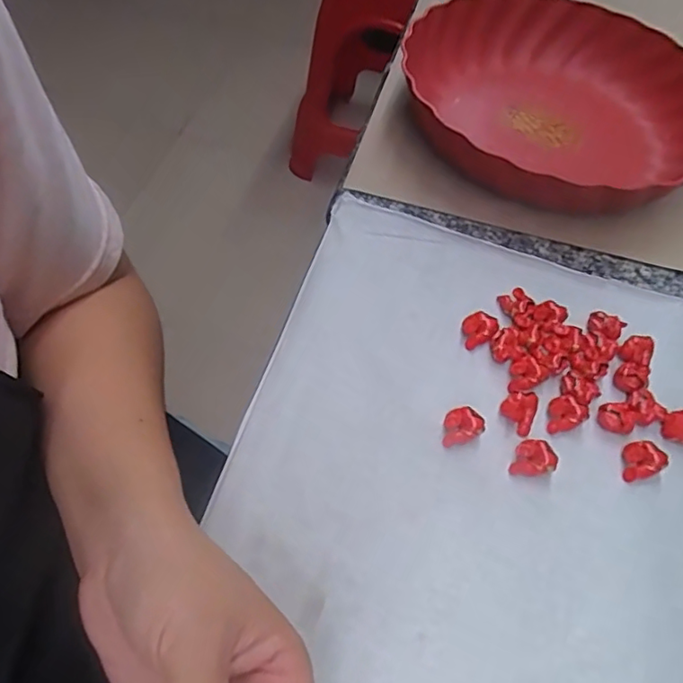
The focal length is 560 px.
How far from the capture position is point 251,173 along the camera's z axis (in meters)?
1.598

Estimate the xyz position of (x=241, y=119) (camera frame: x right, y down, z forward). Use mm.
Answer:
(-279, -617, 1568)

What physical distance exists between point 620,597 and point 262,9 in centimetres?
158.9

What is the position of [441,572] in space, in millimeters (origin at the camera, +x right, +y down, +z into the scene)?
(47, 107, 262)

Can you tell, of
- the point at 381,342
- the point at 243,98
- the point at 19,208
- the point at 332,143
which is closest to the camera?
the point at 19,208

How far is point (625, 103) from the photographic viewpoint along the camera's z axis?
48.4 cm

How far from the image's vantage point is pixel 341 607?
0.251m

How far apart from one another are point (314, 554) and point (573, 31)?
48.6 cm

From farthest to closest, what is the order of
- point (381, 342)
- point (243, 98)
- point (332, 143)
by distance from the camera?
point (243, 98) → point (332, 143) → point (381, 342)

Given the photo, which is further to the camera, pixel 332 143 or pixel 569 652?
pixel 332 143

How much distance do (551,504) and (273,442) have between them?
5.70 inches

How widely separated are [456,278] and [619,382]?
0.373 ft

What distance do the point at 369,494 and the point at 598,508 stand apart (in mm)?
118

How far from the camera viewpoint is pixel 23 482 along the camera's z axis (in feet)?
0.823

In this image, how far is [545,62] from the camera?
0.509 metres

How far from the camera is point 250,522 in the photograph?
0.264 meters

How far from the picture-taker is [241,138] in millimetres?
1586

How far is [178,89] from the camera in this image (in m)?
1.646

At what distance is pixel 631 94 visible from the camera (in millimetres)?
479

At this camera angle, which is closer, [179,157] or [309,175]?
[309,175]

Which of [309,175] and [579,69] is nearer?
[579,69]

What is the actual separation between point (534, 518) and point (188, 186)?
162.7cm

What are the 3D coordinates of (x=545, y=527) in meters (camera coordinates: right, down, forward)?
(0.101, 0.092, 0.278)
